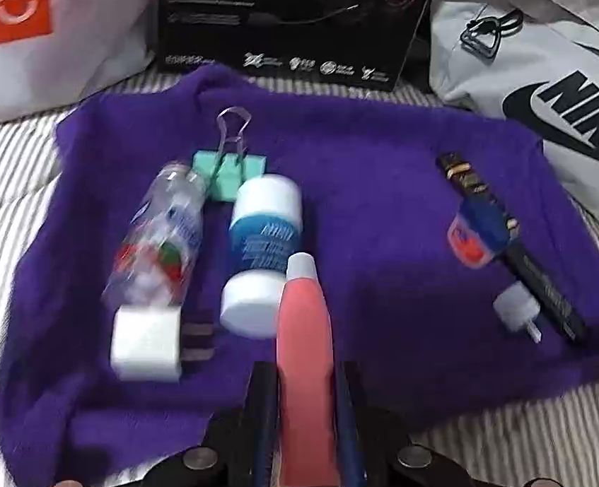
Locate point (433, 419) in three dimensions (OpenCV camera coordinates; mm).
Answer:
(59, 77, 174)

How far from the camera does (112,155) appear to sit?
0.249 meters

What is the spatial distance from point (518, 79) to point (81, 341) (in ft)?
1.154

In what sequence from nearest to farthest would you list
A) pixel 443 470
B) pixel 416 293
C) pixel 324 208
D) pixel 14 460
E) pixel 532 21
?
pixel 443 470
pixel 14 460
pixel 416 293
pixel 324 208
pixel 532 21

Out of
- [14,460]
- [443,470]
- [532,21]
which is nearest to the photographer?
[443,470]

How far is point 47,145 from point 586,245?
1.268 feet

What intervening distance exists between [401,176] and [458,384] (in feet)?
0.491

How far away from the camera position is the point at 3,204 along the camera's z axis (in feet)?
0.777

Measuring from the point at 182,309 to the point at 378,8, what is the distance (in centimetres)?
26.8

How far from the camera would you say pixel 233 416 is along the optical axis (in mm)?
92

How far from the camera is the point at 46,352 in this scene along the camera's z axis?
152 millimetres

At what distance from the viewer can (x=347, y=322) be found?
8.71 inches

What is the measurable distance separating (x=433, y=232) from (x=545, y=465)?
160 mm

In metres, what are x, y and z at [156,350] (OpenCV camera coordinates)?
(-0.060, 0.044, 0.171)

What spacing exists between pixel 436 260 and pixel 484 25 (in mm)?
212

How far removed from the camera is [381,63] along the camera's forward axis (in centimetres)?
35.1

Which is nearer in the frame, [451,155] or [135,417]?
[135,417]

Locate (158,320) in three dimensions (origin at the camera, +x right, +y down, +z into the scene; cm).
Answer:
(-6.0, 3.3, 17.8)

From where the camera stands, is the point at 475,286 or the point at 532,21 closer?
the point at 475,286

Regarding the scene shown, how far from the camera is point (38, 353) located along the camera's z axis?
149 mm

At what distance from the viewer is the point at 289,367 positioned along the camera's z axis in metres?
0.117

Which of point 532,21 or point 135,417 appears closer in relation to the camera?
point 135,417

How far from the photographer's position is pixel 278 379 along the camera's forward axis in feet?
0.377
